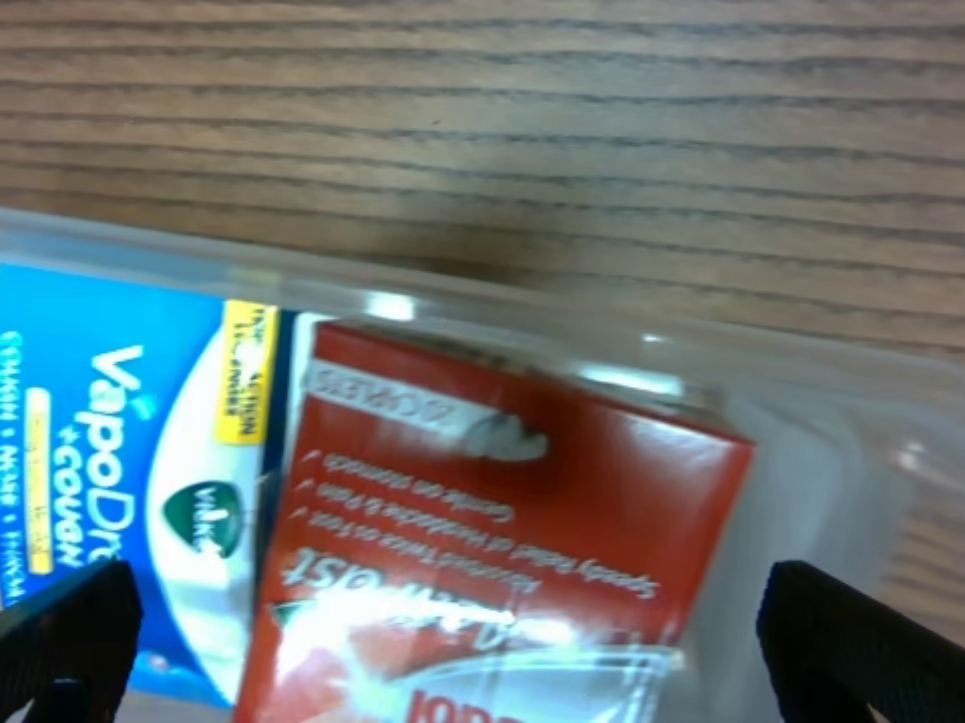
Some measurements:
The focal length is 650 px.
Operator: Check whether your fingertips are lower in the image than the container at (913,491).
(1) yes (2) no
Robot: 1
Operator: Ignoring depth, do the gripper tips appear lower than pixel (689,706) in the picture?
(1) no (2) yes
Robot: 1
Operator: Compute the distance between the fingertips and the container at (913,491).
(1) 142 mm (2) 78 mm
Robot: 1
